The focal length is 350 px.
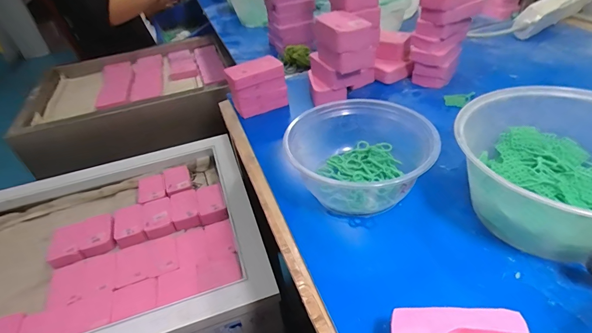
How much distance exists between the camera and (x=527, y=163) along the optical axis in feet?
1.02

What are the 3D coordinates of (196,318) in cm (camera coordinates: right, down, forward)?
(-12.0, 18.5, 42.1)

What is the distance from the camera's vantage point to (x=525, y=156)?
12.51 inches

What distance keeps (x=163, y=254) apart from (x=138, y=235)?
0.220ft

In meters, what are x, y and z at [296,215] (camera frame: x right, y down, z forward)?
(0.000, 0.048, 0.338)

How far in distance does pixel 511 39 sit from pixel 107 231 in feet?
2.44

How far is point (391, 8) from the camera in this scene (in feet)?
2.03

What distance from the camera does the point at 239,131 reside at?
0.46m

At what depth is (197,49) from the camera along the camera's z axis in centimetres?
106.2

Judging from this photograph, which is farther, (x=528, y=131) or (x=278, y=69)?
(x=278, y=69)

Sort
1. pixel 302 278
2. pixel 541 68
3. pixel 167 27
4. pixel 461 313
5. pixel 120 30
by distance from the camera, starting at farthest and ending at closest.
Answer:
pixel 167 27
pixel 120 30
pixel 541 68
pixel 302 278
pixel 461 313

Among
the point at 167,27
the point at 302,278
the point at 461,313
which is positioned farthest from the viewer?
the point at 167,27

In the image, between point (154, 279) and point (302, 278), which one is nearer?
point (302, 278)

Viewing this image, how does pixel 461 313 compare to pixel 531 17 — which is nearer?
pixel 461 313

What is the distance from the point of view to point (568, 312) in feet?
0.77

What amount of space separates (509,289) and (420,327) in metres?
0.09

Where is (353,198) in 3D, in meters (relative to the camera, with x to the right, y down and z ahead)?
(0.054, 0.030, 0.323)

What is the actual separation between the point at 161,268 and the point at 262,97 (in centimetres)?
29.4

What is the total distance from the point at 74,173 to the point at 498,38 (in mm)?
814

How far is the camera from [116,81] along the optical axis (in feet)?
3.49

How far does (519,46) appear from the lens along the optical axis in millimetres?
565

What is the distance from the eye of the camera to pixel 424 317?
0.21m

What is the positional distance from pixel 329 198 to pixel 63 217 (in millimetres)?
577
